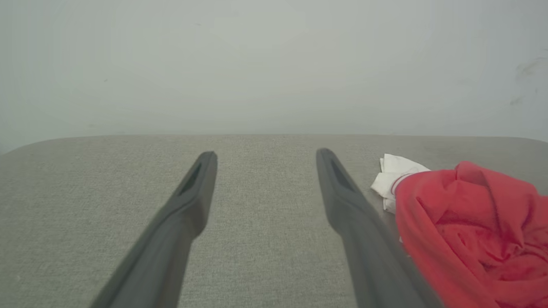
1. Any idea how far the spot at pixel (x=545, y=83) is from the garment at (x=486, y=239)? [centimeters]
Roughly 77.4 centimeters.
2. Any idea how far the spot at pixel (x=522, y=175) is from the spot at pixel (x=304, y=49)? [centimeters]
Roughly 44.9 centimeters.
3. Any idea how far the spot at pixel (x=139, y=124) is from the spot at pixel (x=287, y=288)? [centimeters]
Roughly 53.3 centimeters.
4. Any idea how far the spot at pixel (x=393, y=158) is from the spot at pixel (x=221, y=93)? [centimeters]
Roughly 38.7 centimeters.
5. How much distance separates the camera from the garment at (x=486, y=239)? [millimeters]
I'd say 198 millimeters.
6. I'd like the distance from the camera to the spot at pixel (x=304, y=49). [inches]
About 21.0 inches.
